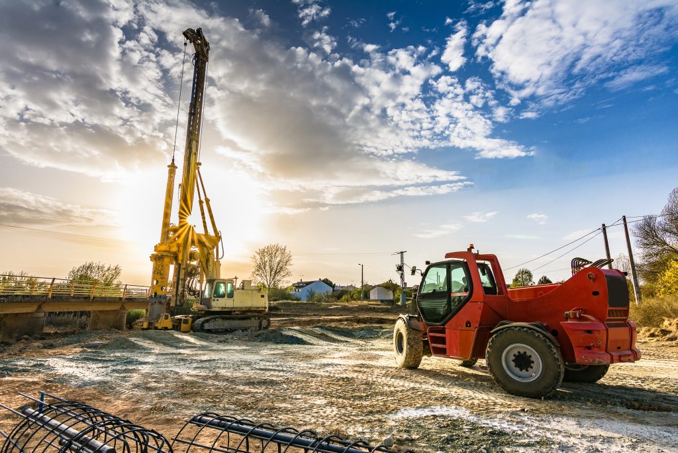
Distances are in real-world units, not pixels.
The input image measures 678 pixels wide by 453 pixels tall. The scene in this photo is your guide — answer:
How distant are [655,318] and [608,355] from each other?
16741 mm

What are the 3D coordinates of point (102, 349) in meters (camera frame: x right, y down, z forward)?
(-8.07, 4.21, 13.19)

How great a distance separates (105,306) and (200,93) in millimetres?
13993

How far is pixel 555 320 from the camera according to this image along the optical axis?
265 inches

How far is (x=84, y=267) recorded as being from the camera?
36.2m

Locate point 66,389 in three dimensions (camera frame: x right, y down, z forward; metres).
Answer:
(-5.15, 3.08, 7.29)

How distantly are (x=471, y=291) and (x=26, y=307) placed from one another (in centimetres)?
1999

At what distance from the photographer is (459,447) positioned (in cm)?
422

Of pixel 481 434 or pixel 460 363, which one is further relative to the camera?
pixel 460 363

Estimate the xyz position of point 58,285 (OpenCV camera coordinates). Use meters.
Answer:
(-14.63, 3.07, 20.12)

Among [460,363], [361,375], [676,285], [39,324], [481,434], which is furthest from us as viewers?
[676,285]

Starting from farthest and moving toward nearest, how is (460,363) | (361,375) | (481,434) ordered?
(460,363), (361,375), (481,434)

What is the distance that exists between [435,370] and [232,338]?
10.9 metres

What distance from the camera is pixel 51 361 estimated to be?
34.8 ft

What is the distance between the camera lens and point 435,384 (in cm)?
739

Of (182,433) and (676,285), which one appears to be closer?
(182,433)

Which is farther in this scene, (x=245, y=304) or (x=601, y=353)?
(x=245, y=304)

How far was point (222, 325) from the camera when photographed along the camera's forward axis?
1928 cm

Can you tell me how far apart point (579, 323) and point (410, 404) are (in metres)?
3.03

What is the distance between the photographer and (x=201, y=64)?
79.9 ft

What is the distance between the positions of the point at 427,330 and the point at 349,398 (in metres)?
2.91

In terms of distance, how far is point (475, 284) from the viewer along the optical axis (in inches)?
300

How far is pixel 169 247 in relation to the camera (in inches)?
838
